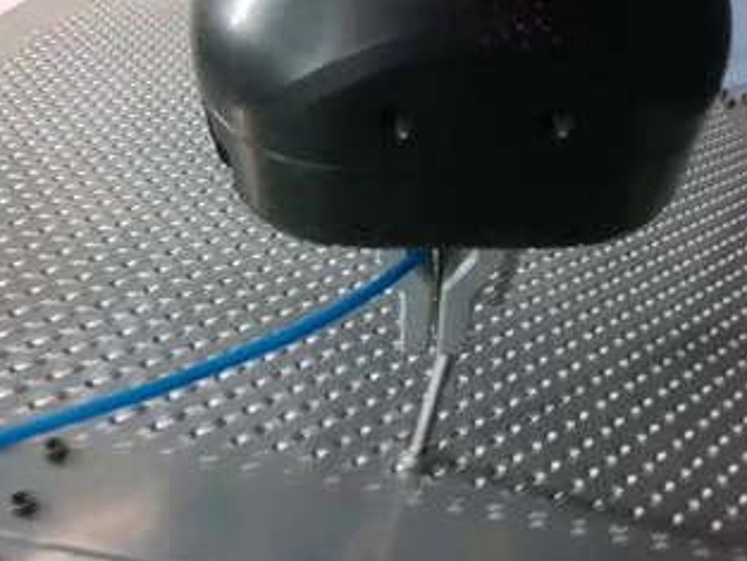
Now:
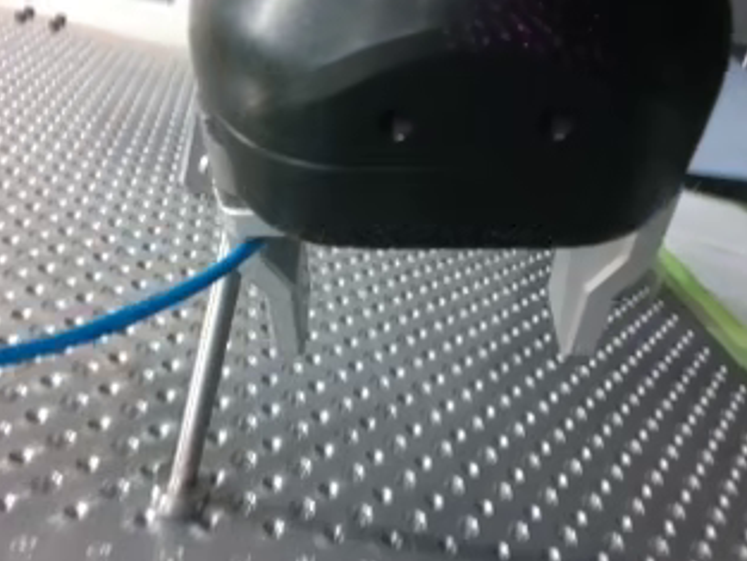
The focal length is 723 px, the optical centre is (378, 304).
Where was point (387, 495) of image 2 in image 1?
[555, 465]
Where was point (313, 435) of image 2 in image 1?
[504, 417]
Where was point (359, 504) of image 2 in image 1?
[534, 471]
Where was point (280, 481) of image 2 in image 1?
[481, 449]
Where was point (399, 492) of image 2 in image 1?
[564, 464]
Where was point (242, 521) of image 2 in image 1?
[455, 475]
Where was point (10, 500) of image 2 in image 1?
[322, 452]
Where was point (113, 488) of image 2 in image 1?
[376, 447]
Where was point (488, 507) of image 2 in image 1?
[631, 479]
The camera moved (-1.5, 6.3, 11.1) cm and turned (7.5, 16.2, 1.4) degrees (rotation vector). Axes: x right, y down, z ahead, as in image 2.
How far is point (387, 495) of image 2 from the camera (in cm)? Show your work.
Match in image 1: (555, 465)
Lens distortion: small
With the camera's turn undone = (555, 465) rotated by (-7.5, -16.2, -1.4) degrees = (355, 560)
Disparity in y = 560 - 495 = 65 px
Pixels from centre = 560 - 304 = 256 px
Depth = (focal length * move down - pixels from centre * move ahead) / disparity = (723 * 6.3 - 256 * 11.1) / 65 = (4554.9 - 2841.6) / 65 = 1713.3 / 65 = 26.4 cm
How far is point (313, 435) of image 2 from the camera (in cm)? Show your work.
Match in image 1: (504, 417)
Lens distortion: small
With the camera's turn undone = (504, 417) rotated by (-7.5, -16.2, -1.4) degrees = (302, 515)
Disparity in y = 515 - 435 = 80 px
Pixels from centre = 515 - 304 = 211 px
Depth = (focal length * move down - pixels from centre * move ahead) / disparity = (723 * 6.3 - 211 * 11.1) / 80 = (4554.9 - 2342.1) / 80 = 2212.8 / 80 = 27.7 cm
